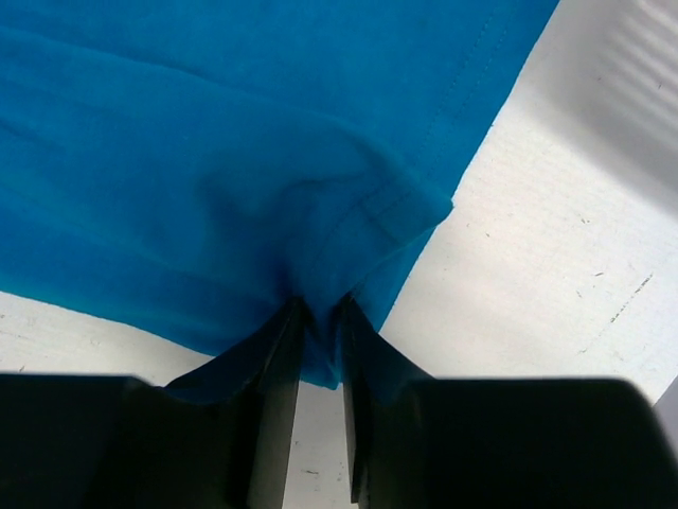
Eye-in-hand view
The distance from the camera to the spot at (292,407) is 11.5 centimeters.
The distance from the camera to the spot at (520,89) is 13.9 centimeters.
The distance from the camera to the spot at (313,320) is 15.0 centimeters.
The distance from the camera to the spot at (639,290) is 17.8 centimeters.
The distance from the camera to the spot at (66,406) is 3.2 centimeters.
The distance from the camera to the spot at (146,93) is 11.8 centimeters.
